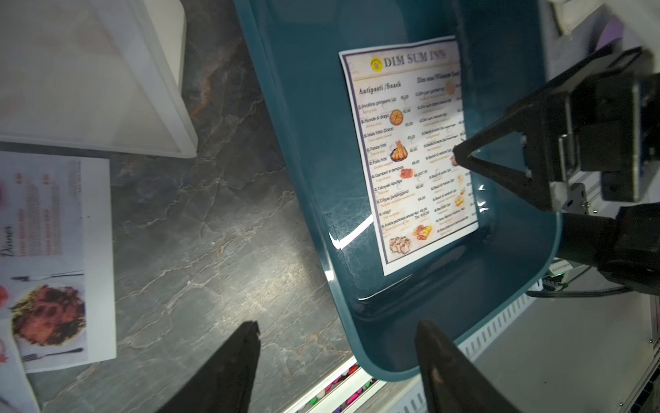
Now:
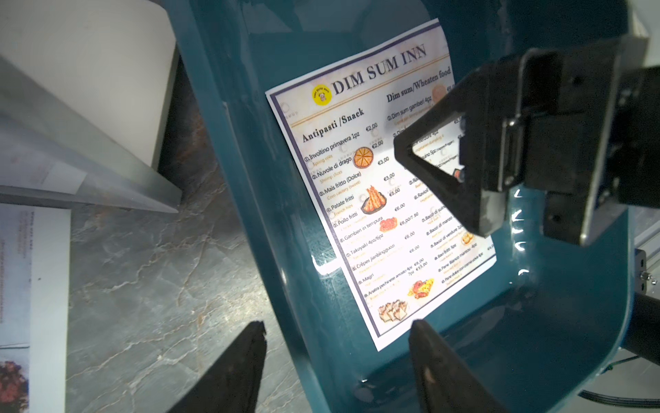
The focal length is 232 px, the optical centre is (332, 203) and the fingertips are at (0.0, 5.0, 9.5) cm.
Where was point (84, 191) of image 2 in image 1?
[117, 143]
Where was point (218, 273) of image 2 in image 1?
[231, 209]
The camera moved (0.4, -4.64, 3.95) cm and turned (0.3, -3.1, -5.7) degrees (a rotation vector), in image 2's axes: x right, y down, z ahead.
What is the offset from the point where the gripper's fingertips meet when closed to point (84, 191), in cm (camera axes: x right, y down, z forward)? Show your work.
In image 1: (117, 143)
Lens distortion: small
Corrected for the turn = (117, 143) rotated by (-0.3, 3.1, 5.7) degrees = (146, 128)
Disparity in y = 128 - 191 = -63 px
Pixels from centre = 128 - 203 = -75 px
Depth = (focal length · move down - pixels from centre · move ahead) / disparity = (232 · (-4.64) - (-75) · 3.95) / (-63) = (-1076.48 - (-296.25)) / (-63) = -780.23 / (-63) = 12.4 cm
Right of the camera = (x - centre x) · depth / focal length = (84 - 332) · 12.4 / 232 = -13.3 cm
Down from the camera = (y - centre y) · depth / focal length = (191 - 203) · 12.4 / 232 = -0.6 cm
From the fingertips = (right, down, depth) - fingertips = (-13.3, -0.6, 12.4) - (0.0, 5.0, 9.5) = (-13.3, -5.6, 2.9) cm
Between the fingers? no
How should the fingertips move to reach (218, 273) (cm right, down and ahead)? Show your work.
In image 1: (231, 209)
Lens distortion: small
Corrected for the turn = (231, 209) rotated by (-0.3, 3.1, 5.7) degrees = (245, 201)
Disparity in y = 201 - 273 = -72 px
Pixels from centre = 201 - 203 = -2 px
Depth = (focal length · move down - pixels from centre · move ahead) / disparity = (232 · (-4.64) - (-2) · 3.95) / (-72) = (-1076.48 - (-7.9)) / (-72) = -1068.58 / (-72) = 14.8 cm
Right of the camera ≈ -7.3 cm
Down from the camera ≈ 4.2 cm
From the fingertips = (right, down, depth) - fingertips = (-7.3, 4.2, 14.8) - (0.0, 5.0, 9.5) = (-7.3, -0.8, 5.3) cm
Between the fingers? no
